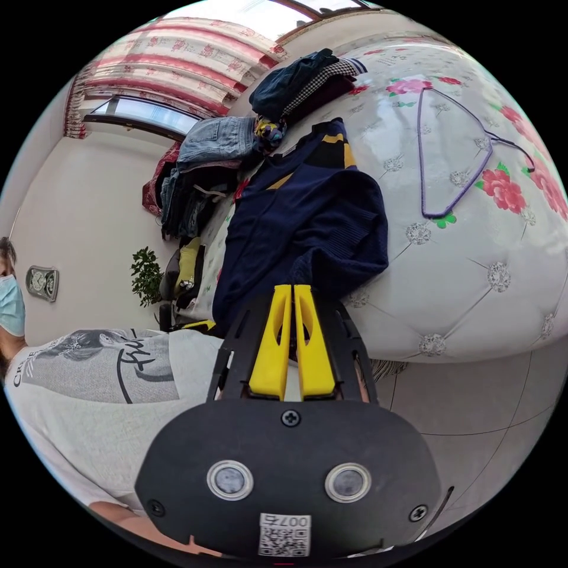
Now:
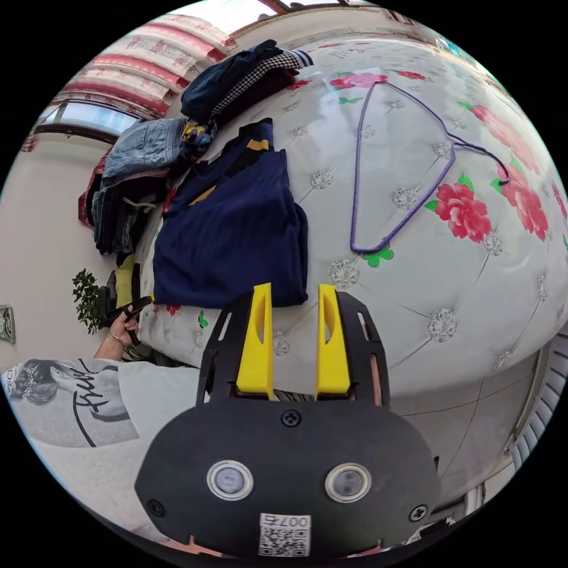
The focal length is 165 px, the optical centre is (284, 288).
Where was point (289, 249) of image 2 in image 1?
[371, 214]
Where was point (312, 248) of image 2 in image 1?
[390, 215]
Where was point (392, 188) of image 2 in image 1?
[449, 171]
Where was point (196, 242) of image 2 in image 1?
[277, 216]
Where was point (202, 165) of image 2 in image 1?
[276, 158]
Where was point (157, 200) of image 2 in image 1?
[228, 190]
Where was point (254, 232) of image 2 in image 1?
[338, 203]
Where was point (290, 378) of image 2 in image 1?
[366, 331]
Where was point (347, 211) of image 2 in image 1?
[416, 187]
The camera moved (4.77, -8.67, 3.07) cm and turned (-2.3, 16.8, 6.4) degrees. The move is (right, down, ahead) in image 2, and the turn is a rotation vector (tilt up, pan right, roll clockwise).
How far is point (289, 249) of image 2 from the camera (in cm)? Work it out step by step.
In image 1: (371, 214)
Lens distortion: too large to triangulate
Depth ≈ 22.0 cm
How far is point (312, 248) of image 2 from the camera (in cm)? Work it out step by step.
In image 1: (390, 215)
Lens distortion: too large to triangulate
Depth ≈ 22.0 cm
